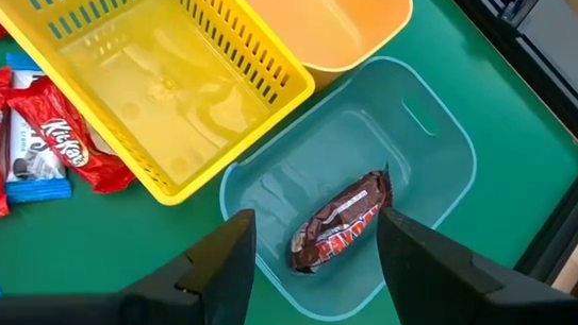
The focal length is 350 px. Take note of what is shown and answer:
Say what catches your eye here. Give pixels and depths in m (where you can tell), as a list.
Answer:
- clear teal bin [448, 159]
- yellow basket [161, 79]: 0.244 m

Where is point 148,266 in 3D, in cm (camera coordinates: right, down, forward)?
(-8.9, 6.6, 21.7)

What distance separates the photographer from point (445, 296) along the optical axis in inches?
2.84

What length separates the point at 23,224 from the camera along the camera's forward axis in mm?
206

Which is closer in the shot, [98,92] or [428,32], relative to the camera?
[98,92]

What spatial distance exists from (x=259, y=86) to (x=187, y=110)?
5.4cm

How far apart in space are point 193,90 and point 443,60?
0.221m

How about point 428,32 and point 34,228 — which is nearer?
point 34,228

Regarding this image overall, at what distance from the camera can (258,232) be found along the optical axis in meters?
0.237

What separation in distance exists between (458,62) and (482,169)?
10.0 cm

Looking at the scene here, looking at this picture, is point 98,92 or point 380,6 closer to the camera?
point 98,92

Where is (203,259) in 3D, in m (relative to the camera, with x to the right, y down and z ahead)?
(-0.017, 0.020, 0.070)

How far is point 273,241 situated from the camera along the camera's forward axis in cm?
23.7

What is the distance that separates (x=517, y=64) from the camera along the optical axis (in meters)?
0.327

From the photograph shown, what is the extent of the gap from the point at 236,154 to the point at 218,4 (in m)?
0.105

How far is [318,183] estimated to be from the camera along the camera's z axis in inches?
10.01

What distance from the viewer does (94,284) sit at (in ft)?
0.681

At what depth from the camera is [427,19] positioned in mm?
318
